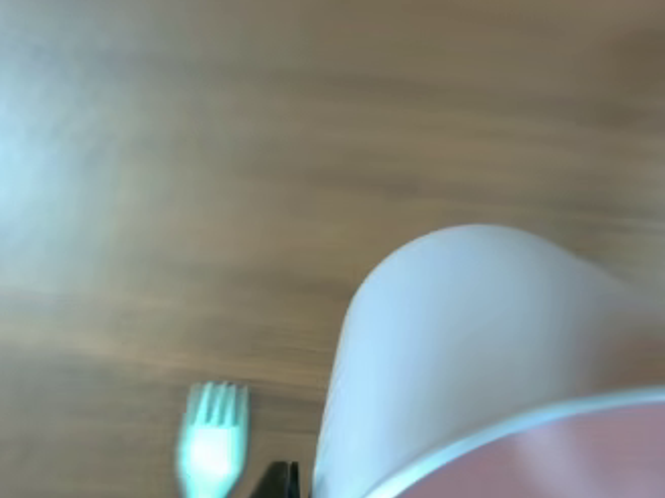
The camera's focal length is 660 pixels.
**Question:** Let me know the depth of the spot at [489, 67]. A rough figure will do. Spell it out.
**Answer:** thirty centimetres

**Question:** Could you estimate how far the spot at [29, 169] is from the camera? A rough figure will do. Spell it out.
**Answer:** twenty-eight centimetres

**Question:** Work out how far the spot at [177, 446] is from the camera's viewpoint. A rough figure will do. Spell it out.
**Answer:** thirty centimetres

